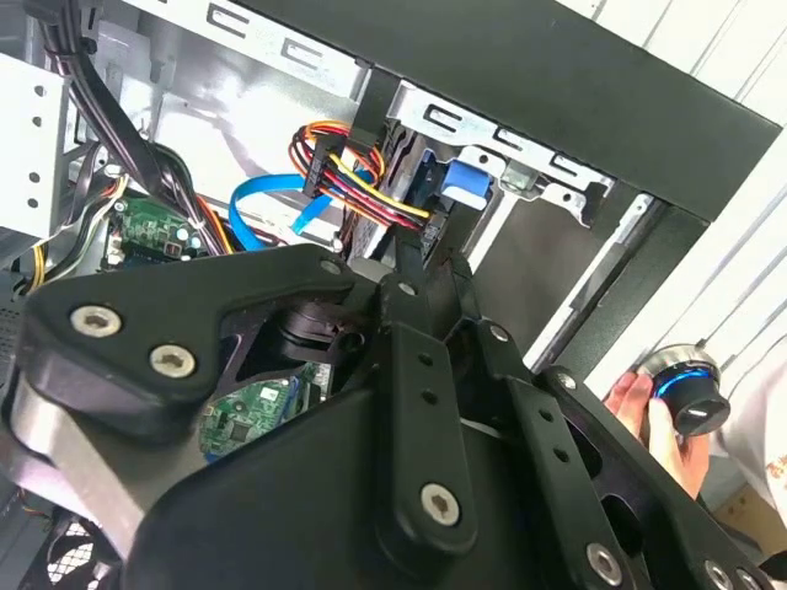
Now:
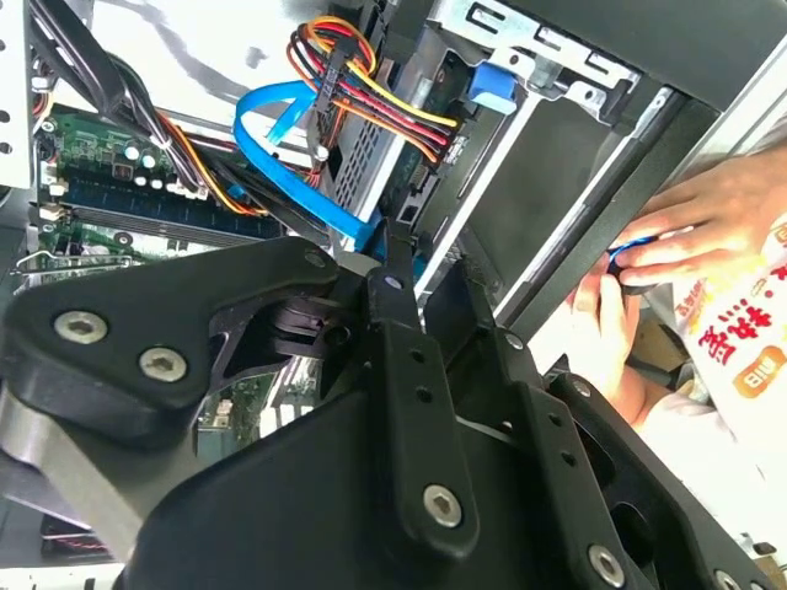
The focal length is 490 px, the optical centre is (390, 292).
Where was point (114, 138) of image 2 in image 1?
[171, 220]
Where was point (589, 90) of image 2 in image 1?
[567, 193]
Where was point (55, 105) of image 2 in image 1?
[127, 189]
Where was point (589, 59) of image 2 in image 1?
[554, 161]
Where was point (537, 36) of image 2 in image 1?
[497, 136]
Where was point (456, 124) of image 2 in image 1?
[428, 215]
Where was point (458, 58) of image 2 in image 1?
[434, 157]
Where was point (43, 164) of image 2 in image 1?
[111, 237]
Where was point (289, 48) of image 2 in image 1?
[290, 147]
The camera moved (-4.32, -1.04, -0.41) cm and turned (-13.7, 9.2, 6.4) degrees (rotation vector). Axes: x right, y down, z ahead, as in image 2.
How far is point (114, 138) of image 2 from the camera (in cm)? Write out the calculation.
In image 1: (171, 220)
Lens distortion: small
Without the rotation = (171, 220) rotated by (13.7, -9.2, -6.4) degrees = (34, 115)
Parallax in x = 34 − 114 = -80 px
Pixels from centre = 34 − 390 = -356 px
Depth = (focal length × move right − pixels from centre × move ahead) ÷ parallax = (490 × (-4.32) − (-356) × (-0.41)) ÷ (-80) = (-2116.8 − 145.96) ÷ (-80) = -2262.76 ÷ (-80) = 28.3 cm
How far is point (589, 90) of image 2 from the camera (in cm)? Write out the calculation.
In image 1: (567, 193)
Lens distortion: small
Without the rotation = (567, 193) rotated by (13.7, -9.2, -6.4) degrees = (474, 54)
Parallax in x = 474 − 589 = -115 px
Pixels from centre = 474 − 390 = 84 px
Depth = (focal length × move right − pixels from centre × move ahead) ÷ parallax = (490 × (-4.32) − 84 × (-0.41)) ÷ (-115) = (-2116.8 − (-34.44)) ÷ (-115) = -2082.36 ÷ (-115) = 18.1 cm
